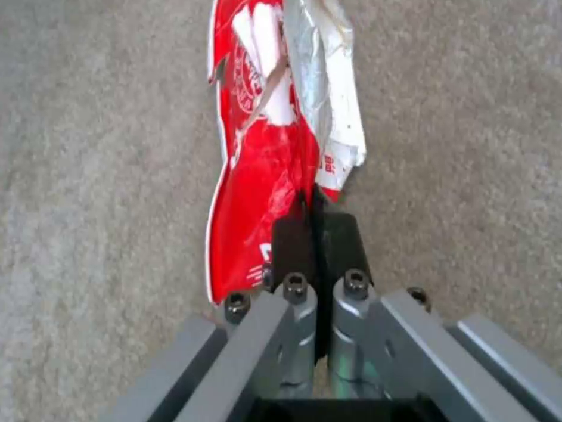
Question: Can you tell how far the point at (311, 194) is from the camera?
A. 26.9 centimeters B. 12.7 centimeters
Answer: B. 12.7 centimeters

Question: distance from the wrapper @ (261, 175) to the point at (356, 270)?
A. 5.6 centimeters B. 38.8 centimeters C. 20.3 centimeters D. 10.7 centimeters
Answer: A. 5.6 centimeters

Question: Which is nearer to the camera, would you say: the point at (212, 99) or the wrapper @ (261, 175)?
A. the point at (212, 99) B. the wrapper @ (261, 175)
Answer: B. the wrapper @ (261, 175)

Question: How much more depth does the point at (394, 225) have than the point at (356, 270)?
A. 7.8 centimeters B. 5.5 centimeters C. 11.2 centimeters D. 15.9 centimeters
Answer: B. 5.5 centimeters

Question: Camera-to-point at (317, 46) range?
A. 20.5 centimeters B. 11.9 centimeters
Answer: B. 11.9 centimeters

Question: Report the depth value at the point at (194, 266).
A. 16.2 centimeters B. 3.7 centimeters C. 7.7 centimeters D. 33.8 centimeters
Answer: A. 16.2 centimeters

